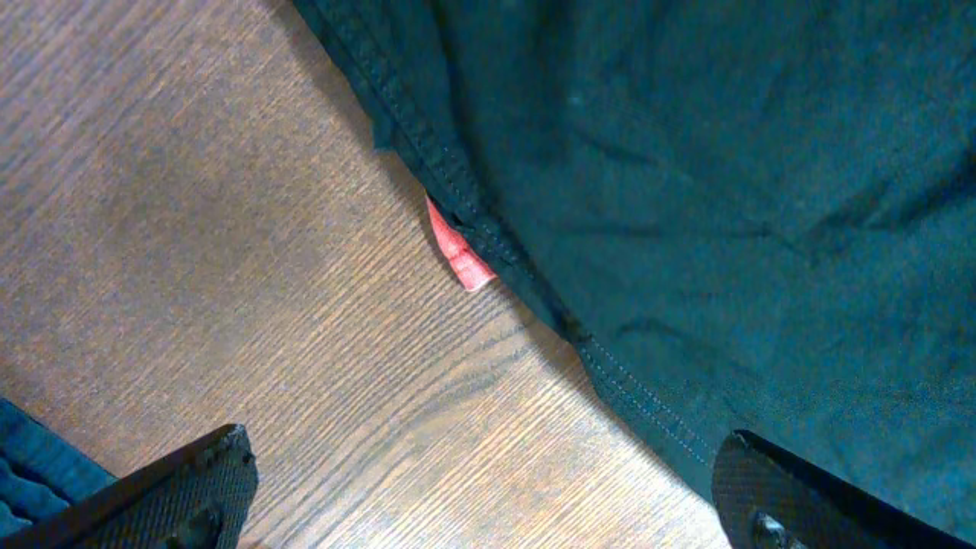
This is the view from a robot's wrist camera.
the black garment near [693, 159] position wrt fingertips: 3 inches to the right, 1 inch up, 5 inches forward
